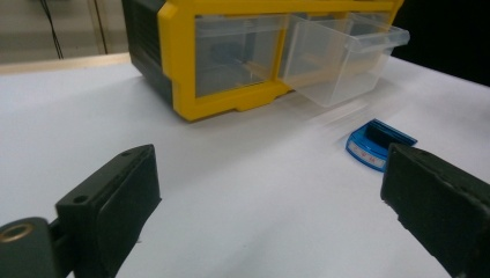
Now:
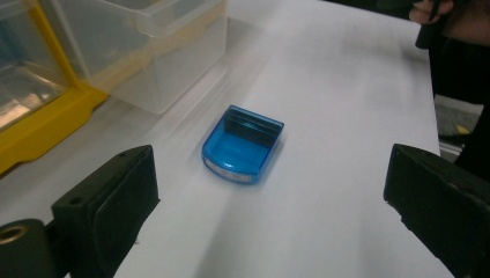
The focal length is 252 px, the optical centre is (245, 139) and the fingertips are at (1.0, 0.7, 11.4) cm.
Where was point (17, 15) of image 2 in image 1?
[266, 31]
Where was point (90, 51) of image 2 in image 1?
[298, 60]
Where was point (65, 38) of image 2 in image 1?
[284, 51]
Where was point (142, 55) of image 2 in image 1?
[331, 71]
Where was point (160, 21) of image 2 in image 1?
[362, 44]
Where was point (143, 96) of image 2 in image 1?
[318, 95]
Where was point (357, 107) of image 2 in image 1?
out of view
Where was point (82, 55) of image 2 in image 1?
[290, 63]
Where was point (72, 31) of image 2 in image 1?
[293, 48]
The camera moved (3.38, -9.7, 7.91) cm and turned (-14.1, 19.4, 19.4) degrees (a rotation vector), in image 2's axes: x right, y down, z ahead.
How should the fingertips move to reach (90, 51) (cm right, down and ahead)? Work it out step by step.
In image 1: (298, 60)
Lens distortion: small
Corrected for the turn = (298, 60) rotated by (14.1, -19.4, -19.4) degrees = (169, -16)
Shift in x = 169 - 90 = 79 px
Pixels from centre = 169 - 245 = -76 px
Depth = (focal length * move right - pixels from centre * move ahead) / shift = (252 * 3.38 - (-76) * 7.91) / 79 = (851.76 - (-601.16)) / 79 = 1452.92 / 79 = 18.4 cm
Right of the camera = (x - centre x) * depth / focal length = (90 - 245) * 18.4 / 252 = -11.3 cm
Down from the camera = (y - centre y) * depth / focal length = (51 - 139) * 18.4 / 252 = -6.4 cm
From the fingertips = (right, down, depth) - fingertips = (-11.3, -6.4, 18.4) - (1.0, 0.7, 11.4) = (-12.3, -7.1, 7.0) cm
Would the fingertips close on that exact spot? no
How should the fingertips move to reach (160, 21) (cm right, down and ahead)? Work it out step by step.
In image 1: (362, 44)
Lens distortion: small
Corrected for the turn = (362, 44) rotated by (14.1, -19.4, -19.4) degrees = (230, -47)
Shift in x = 230 - 160 = 70 px
Pixels from centre = 230 - 245 = -15 px
Depth = (focal length * move right - pixels from centre * move ahead) / shift = (252 * 3.38 - (-15) * 7.91) / 70 = (851.76 - (-118.65)) / 70 = 970.41 / 70 = 13.9 cm
Right of the camera = (x - centre x) * depth / focal length = (160 - 245) * 13.9 / 252 = -4.7 cm
Down from the camera = (y - centre y) * depth / focal length = (21 - 139) * 13.9 / 252 = -6.5 cm
From the fingertips = (right, down, depth) - fingertips = (-4.7, -6.5, 13.9) - (1.0, 0.7, 11.4) = (-5.7, -7.2, 2.5) cm
Would the fingertips close on that exact spot? no
